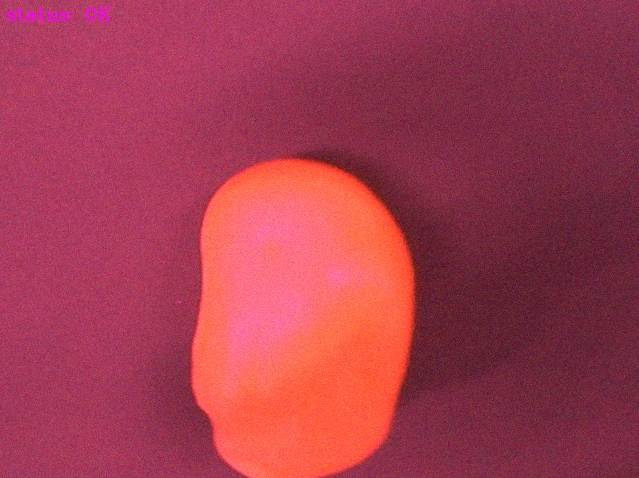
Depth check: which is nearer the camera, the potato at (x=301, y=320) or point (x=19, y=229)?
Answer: the potato at (x=301, y=320)
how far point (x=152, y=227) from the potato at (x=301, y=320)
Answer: roughly 6.4 cm
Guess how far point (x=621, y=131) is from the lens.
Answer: roughly 21.2 cm
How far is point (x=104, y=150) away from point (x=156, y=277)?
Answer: roughly 4.1 cm
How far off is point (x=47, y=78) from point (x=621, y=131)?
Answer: roughly 16.6 cm
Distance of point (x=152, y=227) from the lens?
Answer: roughly 21.7 cm
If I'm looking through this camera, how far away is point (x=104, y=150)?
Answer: roughly 20.9 cm
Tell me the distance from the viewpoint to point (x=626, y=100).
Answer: roughly 20.9 cm
